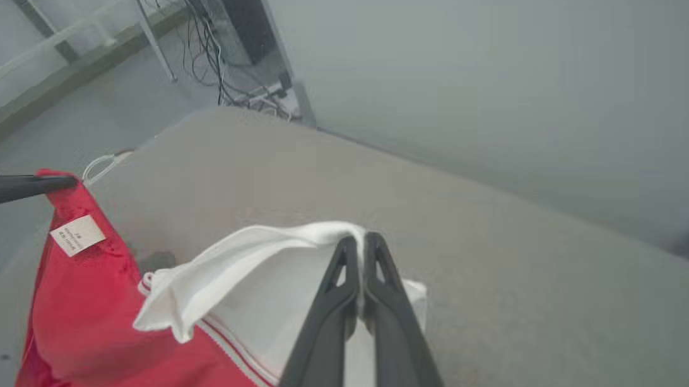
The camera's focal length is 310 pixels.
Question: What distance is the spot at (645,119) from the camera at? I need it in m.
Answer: 0.389 m

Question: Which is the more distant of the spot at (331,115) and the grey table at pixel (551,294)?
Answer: The spot at (331,115)

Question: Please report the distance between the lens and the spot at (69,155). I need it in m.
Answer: 1.444 m

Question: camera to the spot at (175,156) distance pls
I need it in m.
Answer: 0.602 m

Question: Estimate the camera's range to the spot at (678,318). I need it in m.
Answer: 0.256 m

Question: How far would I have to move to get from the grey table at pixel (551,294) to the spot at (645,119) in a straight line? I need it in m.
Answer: 0.287 m

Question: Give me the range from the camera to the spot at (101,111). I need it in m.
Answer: 1.660 m

